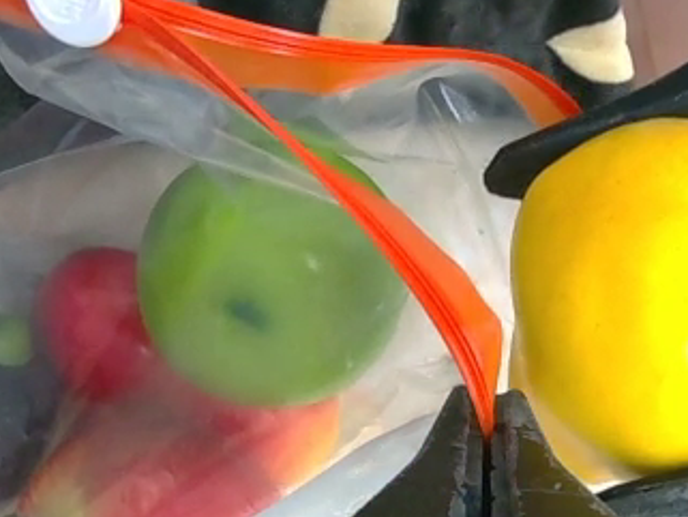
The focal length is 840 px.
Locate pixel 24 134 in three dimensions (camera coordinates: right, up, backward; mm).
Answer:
(-93, 36, -268)

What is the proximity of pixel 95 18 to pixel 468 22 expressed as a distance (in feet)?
0.784

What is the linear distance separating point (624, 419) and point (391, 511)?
0.207 feet

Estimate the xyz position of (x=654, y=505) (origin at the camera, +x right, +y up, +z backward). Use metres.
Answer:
(0.053, -0.042, -0.135)

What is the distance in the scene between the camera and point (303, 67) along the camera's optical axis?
0.167 m

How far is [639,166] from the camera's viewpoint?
15.0 centimetres

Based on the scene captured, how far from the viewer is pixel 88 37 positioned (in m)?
0.143

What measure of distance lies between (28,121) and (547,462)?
21.1 centimetres

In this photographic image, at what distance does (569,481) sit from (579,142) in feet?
0.329

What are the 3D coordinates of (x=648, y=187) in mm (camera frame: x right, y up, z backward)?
(55, 13, -146)

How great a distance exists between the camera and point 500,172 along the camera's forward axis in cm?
19.0

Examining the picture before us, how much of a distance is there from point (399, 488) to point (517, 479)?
1.4 cm

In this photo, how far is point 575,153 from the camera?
0.163m

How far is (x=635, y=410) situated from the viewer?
0.445 feet

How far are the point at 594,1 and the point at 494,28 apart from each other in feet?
0.183

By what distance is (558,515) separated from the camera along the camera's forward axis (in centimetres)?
8.6

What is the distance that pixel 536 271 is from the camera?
0.151 m

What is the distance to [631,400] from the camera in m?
0.136
